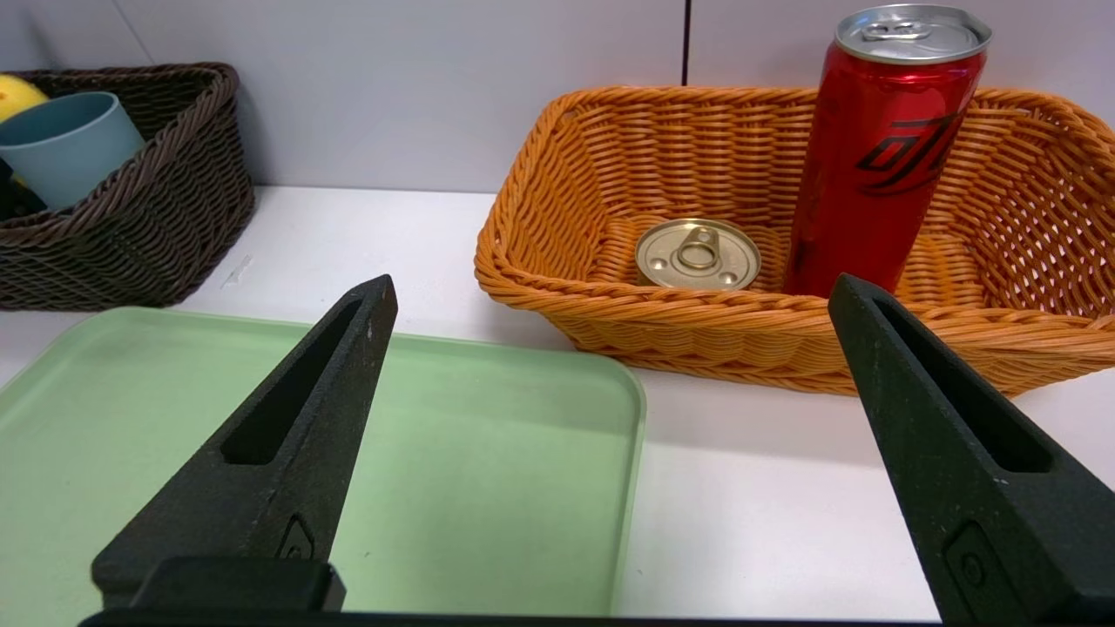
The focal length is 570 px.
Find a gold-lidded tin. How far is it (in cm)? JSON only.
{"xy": [694, 253], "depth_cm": 30.6}
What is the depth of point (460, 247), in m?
0.408
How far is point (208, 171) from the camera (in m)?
0.392
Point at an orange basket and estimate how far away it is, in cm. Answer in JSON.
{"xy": [645, 155], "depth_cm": 37.4}
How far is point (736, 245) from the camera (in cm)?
30.9
